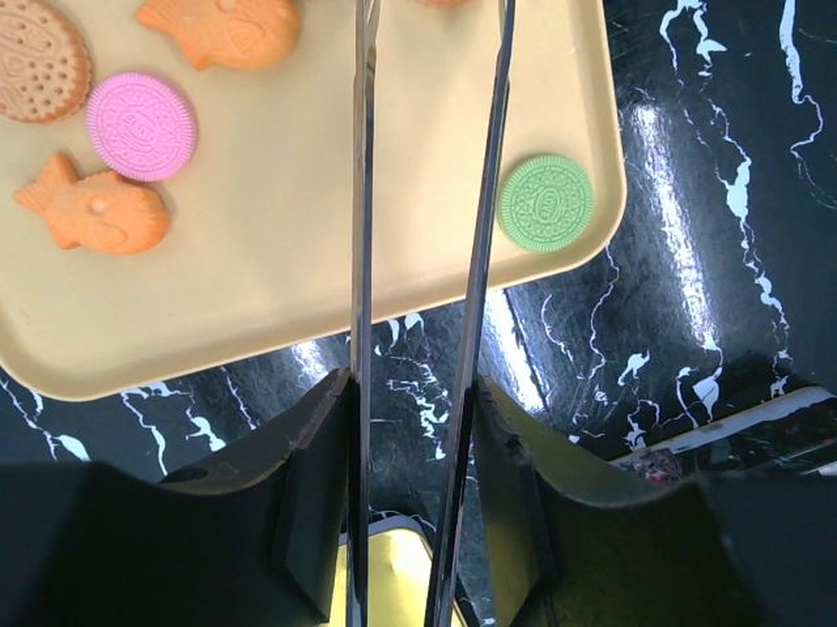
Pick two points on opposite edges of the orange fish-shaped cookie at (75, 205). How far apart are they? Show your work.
Physical size ≈ 6.0 cm
Edges: (24, 188), (162, 236)
Size in the image = sqrt((162 - 24)^2 + (236 - 188)^2) = 146 px
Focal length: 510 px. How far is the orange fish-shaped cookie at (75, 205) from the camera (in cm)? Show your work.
Distance = focal length * physical size / size in the image = 510 * 6.0 / 146 = 21.0 cm
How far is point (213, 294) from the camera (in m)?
0.248
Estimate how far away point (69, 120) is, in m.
0.220
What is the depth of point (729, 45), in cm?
23.0
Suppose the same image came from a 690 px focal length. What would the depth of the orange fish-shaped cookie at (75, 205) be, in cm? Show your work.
Distance = focal length * physical size / size in the image = 690 * 6.0 / 146 = 28.4 cm
